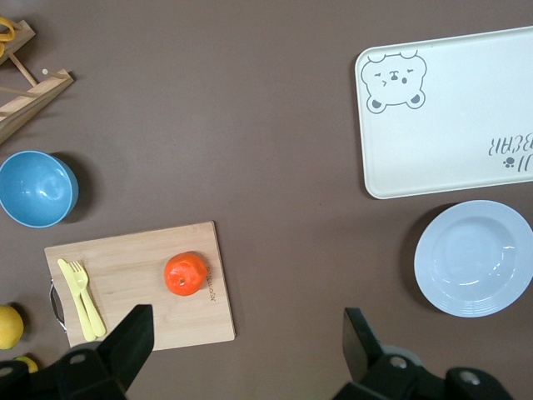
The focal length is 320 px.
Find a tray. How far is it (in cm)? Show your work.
Pixel: (445, 104)
Endpoints: (440, 39), (458, 188)
Span in pixels = √((458 - 440)² + (188 - 39)²) = 150 px
Actual span ≈ 26.4 cm
Distance = focal length × actual span / span in pixels = 320 × 26.4 / 150 = 56.3 cm
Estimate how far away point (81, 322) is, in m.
0.622
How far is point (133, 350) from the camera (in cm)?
13.0
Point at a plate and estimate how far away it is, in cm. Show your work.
Pixel: (475, 250)
Endpoints: (473, 201), (473, 317)
Span in pixels = 317 - 201 = 116 px
Actual span ≈ 22.0 cm
Distance = focal length × actual span / span in pixels = 320 × 22.0 / 116 = 60.7 cm
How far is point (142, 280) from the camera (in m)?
0.613
